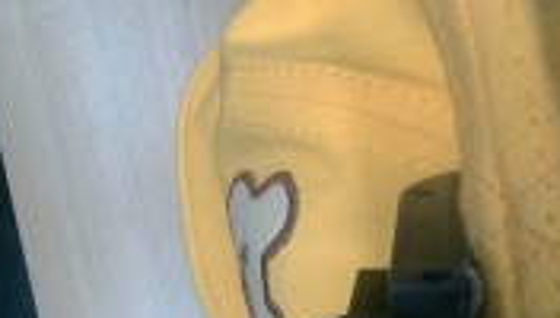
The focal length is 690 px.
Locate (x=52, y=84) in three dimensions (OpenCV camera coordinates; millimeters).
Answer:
(-101, -33, 349)

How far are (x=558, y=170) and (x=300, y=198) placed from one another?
6.1cm

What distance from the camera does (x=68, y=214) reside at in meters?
0.336

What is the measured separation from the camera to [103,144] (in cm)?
34.0

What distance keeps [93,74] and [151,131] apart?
1.51 inches

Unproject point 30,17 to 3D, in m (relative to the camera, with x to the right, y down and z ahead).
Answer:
(-0.112, -0.065, 0.358)

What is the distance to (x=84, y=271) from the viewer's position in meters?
0.330

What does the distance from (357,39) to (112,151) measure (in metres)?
0.225

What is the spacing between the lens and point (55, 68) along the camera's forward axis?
351 millimetres

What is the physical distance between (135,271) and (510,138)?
0.264m

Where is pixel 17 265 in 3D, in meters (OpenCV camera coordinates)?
(-0.131, 0.056, 0.389)

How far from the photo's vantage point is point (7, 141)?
0.348 m

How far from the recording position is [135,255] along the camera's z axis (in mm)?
327

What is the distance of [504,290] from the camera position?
3.28 inches

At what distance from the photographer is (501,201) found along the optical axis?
0.276 feet

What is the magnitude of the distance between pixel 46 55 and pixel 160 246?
0.105 m

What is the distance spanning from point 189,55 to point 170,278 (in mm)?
103

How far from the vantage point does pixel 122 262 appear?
0.328m
